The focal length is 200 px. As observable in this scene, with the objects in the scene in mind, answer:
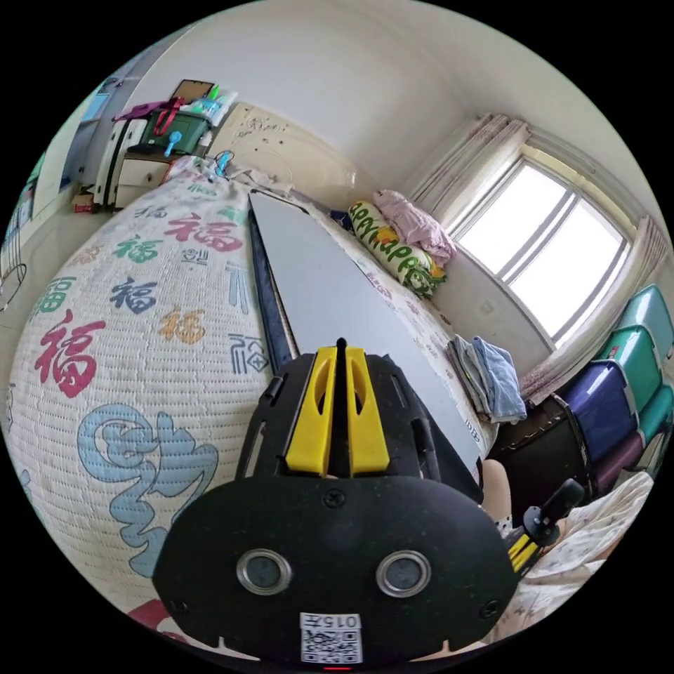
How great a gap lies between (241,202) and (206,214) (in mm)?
260

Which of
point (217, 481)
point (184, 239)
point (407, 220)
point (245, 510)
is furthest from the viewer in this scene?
point (407, 220)

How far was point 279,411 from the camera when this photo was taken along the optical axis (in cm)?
7.8

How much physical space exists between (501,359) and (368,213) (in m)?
1.455

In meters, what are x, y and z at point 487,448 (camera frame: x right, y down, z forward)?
(0.537, 0.378, 0.528)

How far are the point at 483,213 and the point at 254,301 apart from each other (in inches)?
88.42

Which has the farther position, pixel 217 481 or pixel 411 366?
pixel 411 366

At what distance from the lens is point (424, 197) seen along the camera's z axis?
1.540 meters

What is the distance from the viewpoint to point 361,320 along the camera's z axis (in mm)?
488

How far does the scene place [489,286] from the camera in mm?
1222

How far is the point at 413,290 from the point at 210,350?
4.796 feet

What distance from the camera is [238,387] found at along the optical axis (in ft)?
0.713

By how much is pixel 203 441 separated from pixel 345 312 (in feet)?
1.268

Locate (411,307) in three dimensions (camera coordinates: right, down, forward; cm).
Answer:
(37.5, -18.4, 96.8)

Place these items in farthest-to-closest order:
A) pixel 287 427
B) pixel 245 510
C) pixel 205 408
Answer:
pixel 205 408, pixel 287 427, pixel 245 510

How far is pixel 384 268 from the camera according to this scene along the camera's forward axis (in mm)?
1339

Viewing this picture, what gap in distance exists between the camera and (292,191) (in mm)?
1398

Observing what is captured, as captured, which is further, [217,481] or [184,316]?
[184,316]

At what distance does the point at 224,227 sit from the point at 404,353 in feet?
2.017

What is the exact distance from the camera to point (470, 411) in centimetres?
57.5

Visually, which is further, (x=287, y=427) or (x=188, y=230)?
(x=188, y=230)

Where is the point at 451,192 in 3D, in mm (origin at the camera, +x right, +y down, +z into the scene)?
(1033, -1388, 1311)

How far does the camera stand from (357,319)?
0.481m
